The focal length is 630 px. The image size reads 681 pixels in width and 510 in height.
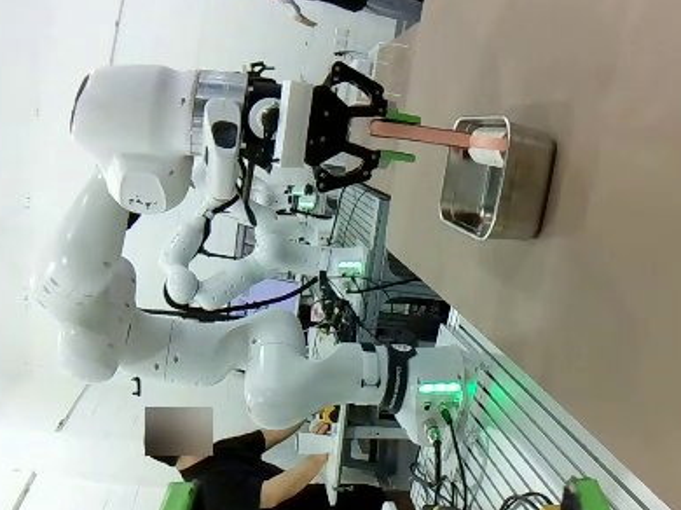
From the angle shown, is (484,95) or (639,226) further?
(484,95)

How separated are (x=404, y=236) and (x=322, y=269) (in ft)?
3.861

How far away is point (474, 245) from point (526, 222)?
0.184 meters

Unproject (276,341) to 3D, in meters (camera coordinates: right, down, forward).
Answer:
(-0.105, 0.140, 1.025)

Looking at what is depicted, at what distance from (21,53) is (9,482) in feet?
9.656

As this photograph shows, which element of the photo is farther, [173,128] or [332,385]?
[332,385]

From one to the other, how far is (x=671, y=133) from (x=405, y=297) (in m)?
1.711

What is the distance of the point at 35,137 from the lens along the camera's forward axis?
13.385 feet

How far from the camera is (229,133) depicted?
0.581m

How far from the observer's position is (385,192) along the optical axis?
7.411 ft

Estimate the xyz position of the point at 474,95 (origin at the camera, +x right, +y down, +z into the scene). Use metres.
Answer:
(0.185, -0.229, 0.864)

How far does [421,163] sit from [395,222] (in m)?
0.161

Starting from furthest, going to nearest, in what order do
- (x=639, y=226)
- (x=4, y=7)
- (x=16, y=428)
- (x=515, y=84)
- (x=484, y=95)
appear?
(x=16, y=428)
(x=4, y=7)
(x=484, y=95)
(x=515, y=84)
(x=639, y=226)

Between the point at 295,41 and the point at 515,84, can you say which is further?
the point at 295,41

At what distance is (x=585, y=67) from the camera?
1.836ft

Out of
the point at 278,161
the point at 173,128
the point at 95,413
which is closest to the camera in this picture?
the point at 278,161

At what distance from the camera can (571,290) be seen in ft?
1.776

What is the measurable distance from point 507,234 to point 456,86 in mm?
400

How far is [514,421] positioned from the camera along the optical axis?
0.916 metres

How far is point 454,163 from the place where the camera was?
0.763 m

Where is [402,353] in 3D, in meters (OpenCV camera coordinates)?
(0.111, 0.176, 1.120)

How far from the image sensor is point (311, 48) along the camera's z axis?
427.3cm

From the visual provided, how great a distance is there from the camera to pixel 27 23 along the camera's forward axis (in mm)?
3931
